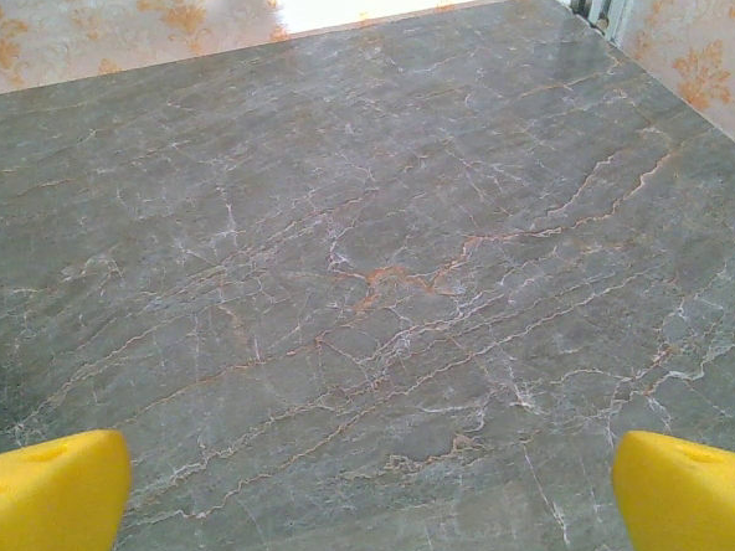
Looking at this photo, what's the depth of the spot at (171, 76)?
Approx. 36.2 cm
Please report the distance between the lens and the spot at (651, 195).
Approx. 23.7 cm
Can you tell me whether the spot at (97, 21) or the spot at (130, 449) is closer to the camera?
The spot at (130, 449)
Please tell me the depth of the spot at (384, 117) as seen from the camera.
Approx. 30.1 cm
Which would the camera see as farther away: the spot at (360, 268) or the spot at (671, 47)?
The spot at (671, 47)
